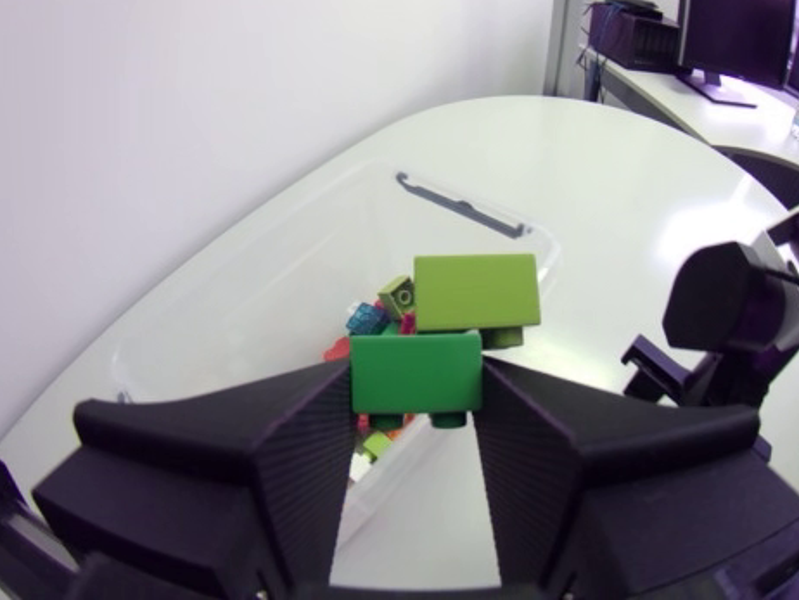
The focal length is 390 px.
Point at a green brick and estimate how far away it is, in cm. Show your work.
Pixel: (476, 289)
Endpoints: (417, 294), (537, 290)
Span in the image = sqrt((537 - 417)**2 + (294 - 290)**2) = 120 px
Real span ~ 3.0 cm
Distance from the camera = focal length * real span / span in the image = 390 * 3.0 / 120 = 9.8 cm
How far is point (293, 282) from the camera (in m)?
0.31
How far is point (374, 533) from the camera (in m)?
0.27
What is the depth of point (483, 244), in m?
0.31
